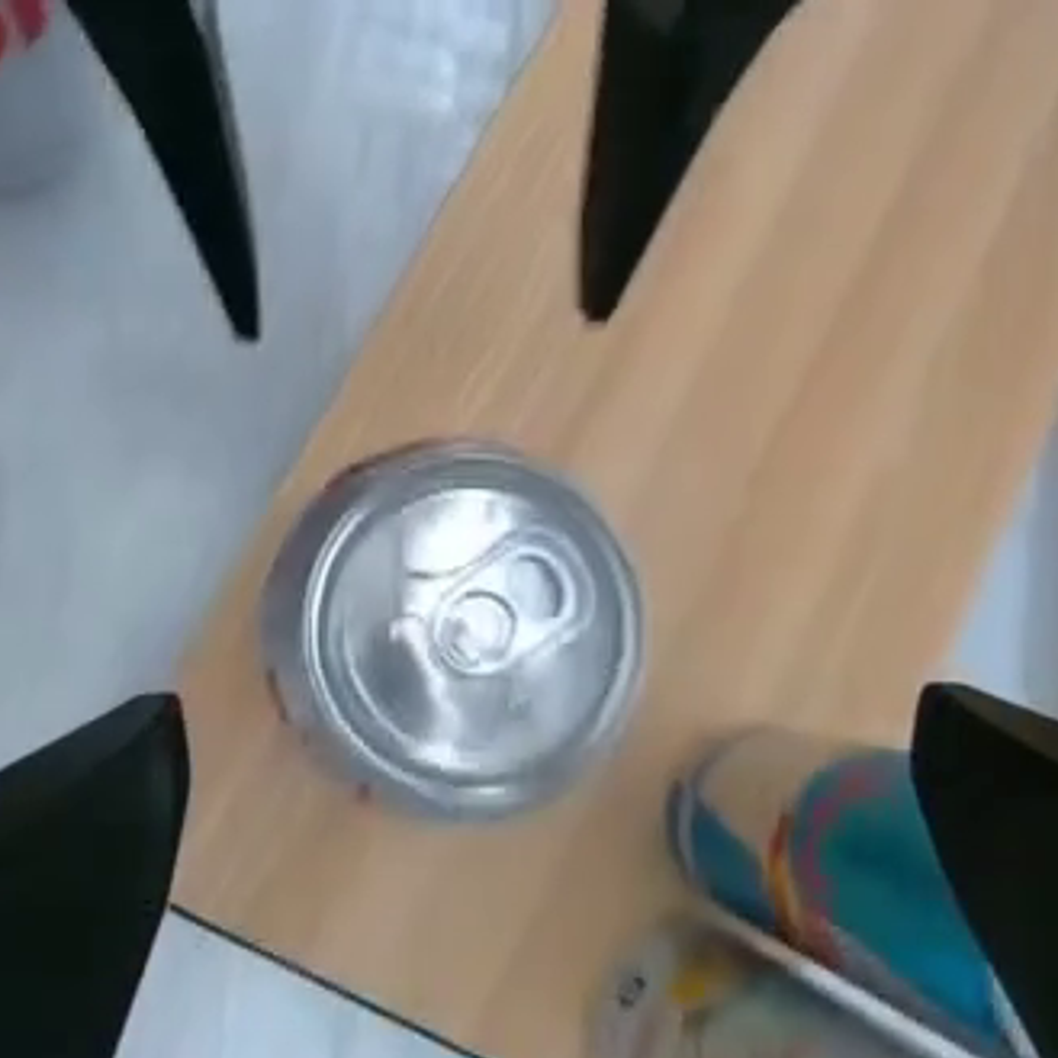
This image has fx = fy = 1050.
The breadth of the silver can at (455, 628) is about 6.0 centimeters.
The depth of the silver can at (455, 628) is 16.4 centimeters.
